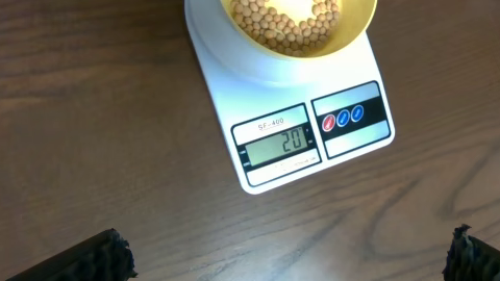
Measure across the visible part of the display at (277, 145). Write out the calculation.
Physical size ≈ 5.0 cm
Endpoints: (249, 155), (304, 136)
Apparent size = √((304 − 249)² + (155 − 136)²) = 58 px
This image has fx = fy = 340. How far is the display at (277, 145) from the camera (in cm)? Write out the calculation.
Distance = focal length × physical size / apparent size = 340 × 5.0 / 58 = 29.3 cm
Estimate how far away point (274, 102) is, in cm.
28.7
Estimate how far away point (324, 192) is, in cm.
31.6
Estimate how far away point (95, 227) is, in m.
0.270
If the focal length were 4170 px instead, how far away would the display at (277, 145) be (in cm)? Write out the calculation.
Distance = focal length × physical size / apparent size = 4170 × 5.0 / 58 = 359.5 cm
